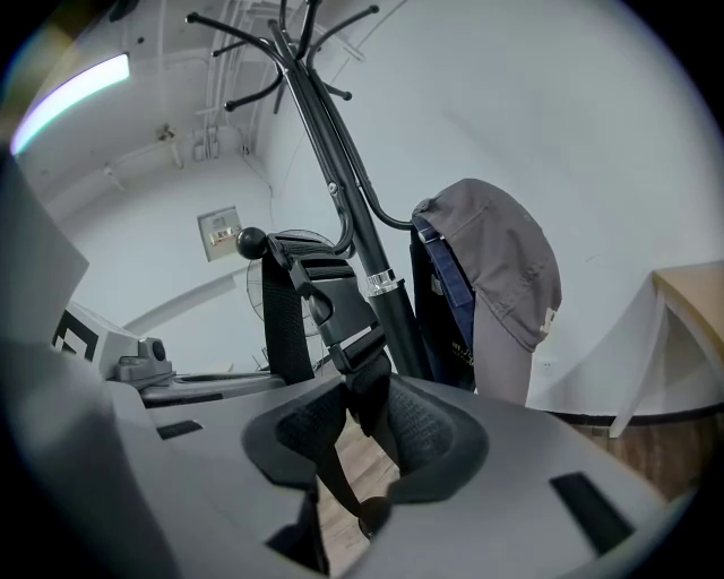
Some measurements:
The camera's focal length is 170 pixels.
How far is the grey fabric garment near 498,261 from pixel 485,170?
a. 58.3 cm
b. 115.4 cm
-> a
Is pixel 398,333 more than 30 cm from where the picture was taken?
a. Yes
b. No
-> b
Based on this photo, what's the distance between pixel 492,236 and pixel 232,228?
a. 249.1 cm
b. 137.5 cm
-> a
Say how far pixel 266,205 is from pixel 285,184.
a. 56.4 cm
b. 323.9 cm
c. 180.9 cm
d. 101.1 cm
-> a
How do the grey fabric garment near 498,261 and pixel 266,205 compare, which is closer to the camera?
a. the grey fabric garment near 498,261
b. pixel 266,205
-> a
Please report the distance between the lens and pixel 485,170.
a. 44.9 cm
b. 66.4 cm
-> a
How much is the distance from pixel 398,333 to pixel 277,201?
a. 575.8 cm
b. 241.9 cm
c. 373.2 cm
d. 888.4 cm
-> b
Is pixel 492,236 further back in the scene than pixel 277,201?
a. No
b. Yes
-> a
